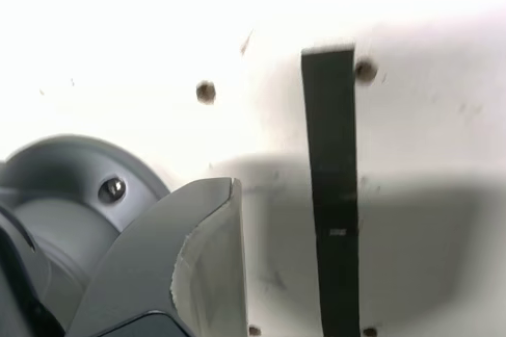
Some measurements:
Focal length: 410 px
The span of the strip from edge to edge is 2.0 cm.
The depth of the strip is 18.3 cm.
